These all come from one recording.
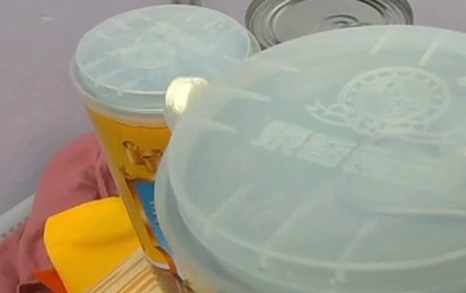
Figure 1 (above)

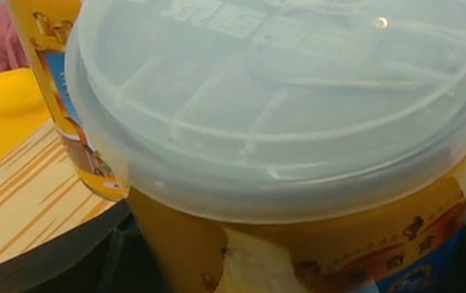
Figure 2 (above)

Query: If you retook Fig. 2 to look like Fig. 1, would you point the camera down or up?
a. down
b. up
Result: b. up
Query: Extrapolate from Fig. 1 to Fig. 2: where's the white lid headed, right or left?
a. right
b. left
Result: b. left
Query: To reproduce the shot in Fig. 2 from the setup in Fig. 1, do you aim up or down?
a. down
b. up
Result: a. down
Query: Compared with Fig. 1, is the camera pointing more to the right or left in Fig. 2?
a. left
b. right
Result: b. right
